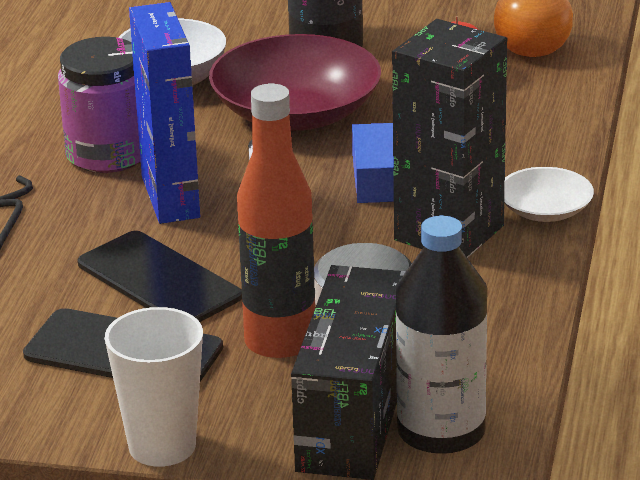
Prompt: For the jar seen at (x=99, y=104) and point (x=371, y=449), whose distance to the camera is larger? Answer in JSON.
Response: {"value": "jar seen at (x=99, y=104)"}

Prompt: Answer this for the image: the bottle seen at (x=441, y=344) closer to the camera than the bowl seen at (x=305, y=69)? Answer in JSON.
Response: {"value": true}

Prompt: From the camera's point of view, is the box seen at (x=347, y=375) more than 4 feet away? Answer in JSON.
Response: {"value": true}

